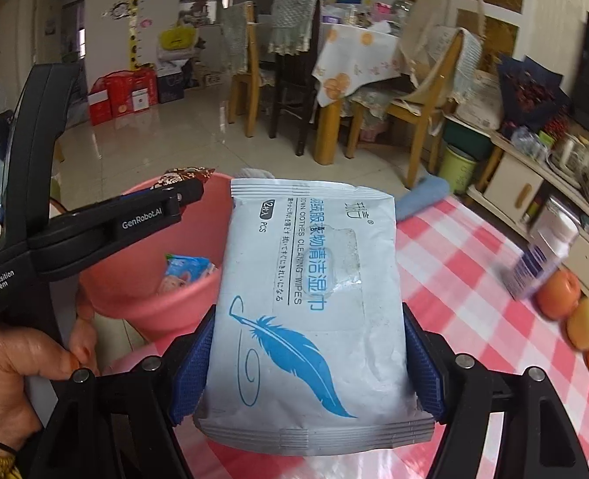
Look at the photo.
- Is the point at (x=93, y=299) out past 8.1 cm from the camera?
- yes
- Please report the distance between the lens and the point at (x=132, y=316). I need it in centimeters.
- about 19.2 cm
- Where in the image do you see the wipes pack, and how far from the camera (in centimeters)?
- (x=310, y=312), 9.8 cm
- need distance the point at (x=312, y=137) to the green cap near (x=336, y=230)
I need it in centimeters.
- I don't see any green cap in this image.
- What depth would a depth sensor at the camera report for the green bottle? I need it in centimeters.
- This image doesn't seem to have a green bottle in it.
